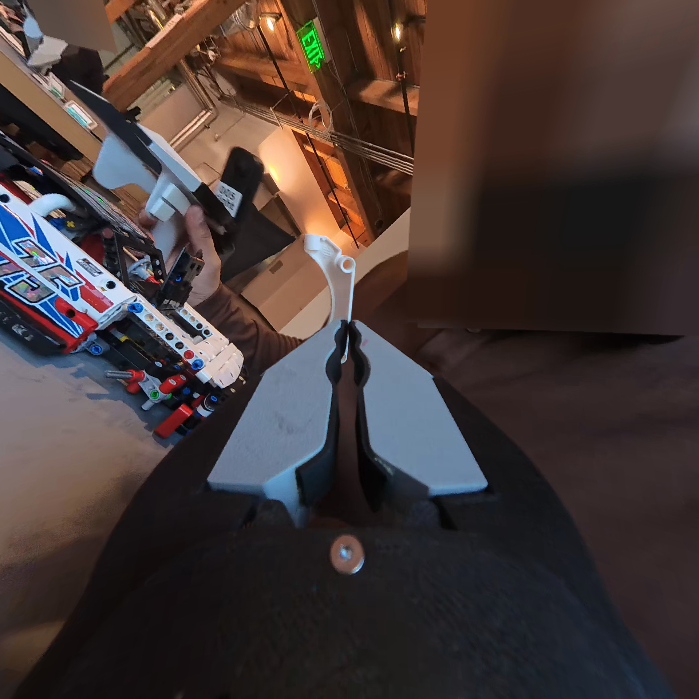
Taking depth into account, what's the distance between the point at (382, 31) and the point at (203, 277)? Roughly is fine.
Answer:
Between the point at (382, 31) and the point at (203, 277), the distance is 426 cm.
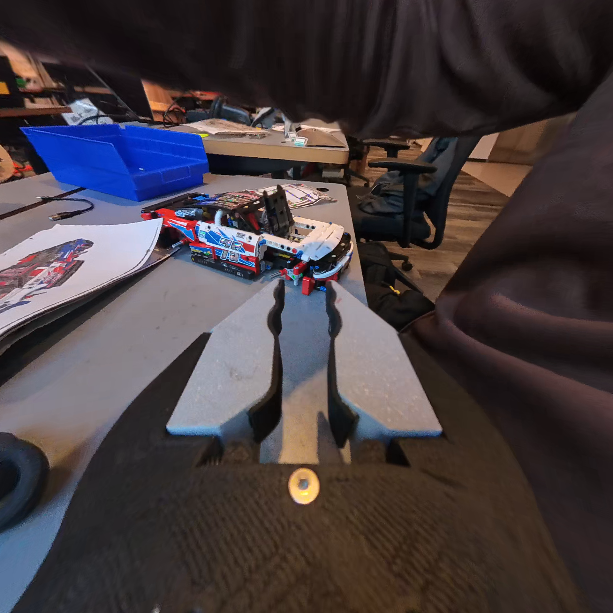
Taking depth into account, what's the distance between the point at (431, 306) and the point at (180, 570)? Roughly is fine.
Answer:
Between the point at (431, 306) and the point at (180, 570), the distance is 51 cm.
